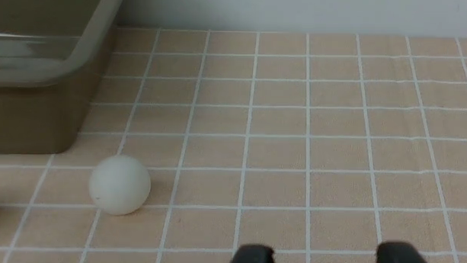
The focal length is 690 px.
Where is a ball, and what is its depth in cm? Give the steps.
Pixel: (118, 177)
Edges: (89, 185), (150, 185)
Size in pixels = 150 - 89 = 61 px
True size ≈ 3.9 cm
Depth = focal length × true size / size in pixels = 690 × 3.9 / 61 = 44.1 cm
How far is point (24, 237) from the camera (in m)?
0.462
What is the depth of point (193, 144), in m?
0.543
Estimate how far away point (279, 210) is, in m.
0.487
